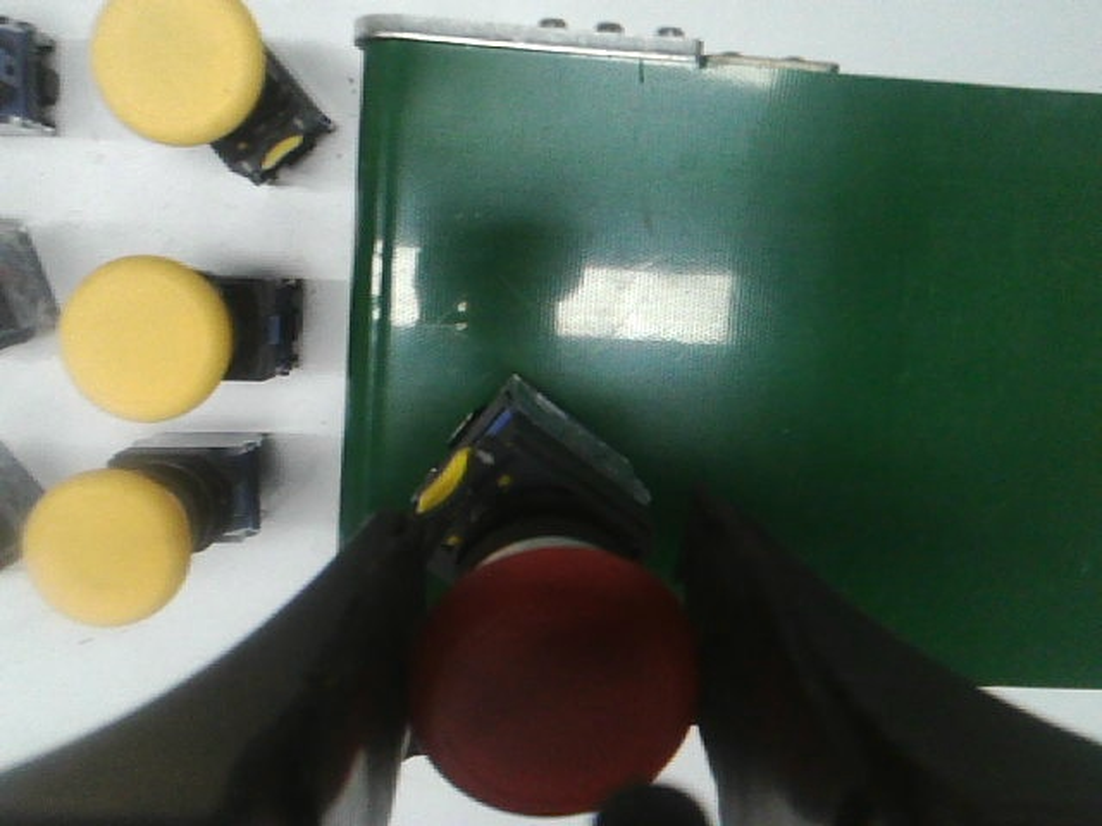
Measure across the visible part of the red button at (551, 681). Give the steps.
Physical size: about 3.7 cm
Opposite edges: (412, 681), (696, 681)
Apparent size = 696 - 412 = 284 px
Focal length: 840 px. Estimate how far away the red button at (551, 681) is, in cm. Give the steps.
Distance = focal length * physical size / apparent size = 840 * 3.7 / 284 = 10.9 cm
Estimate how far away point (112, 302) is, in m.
0.19
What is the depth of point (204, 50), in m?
0.19
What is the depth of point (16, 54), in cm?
23.8
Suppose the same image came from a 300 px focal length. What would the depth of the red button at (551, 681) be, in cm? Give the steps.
Distance = focal length * physical size / apparent size = 300 * 3.7 / 284 = 3.9 cm
